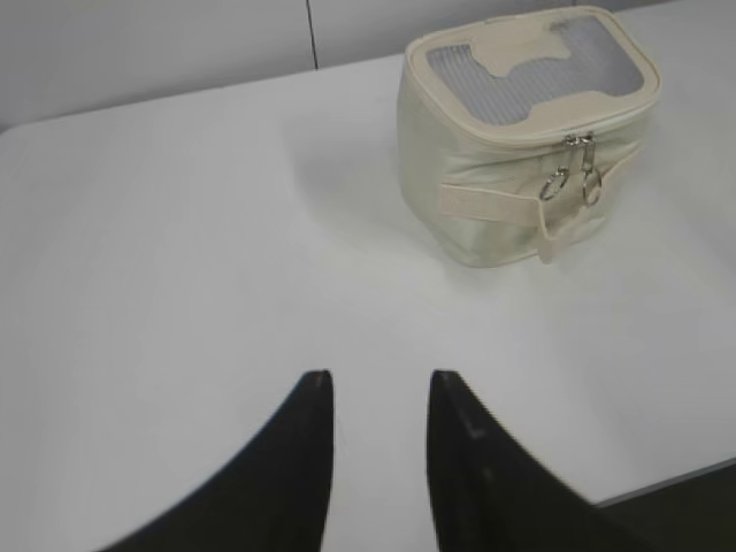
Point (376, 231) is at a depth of 19.8 inches.
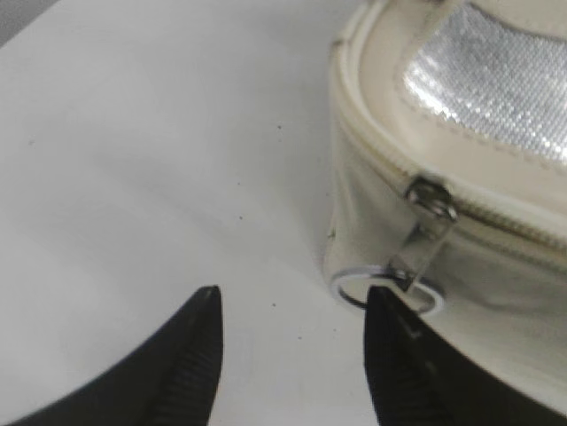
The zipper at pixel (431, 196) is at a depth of 4.1 inches.
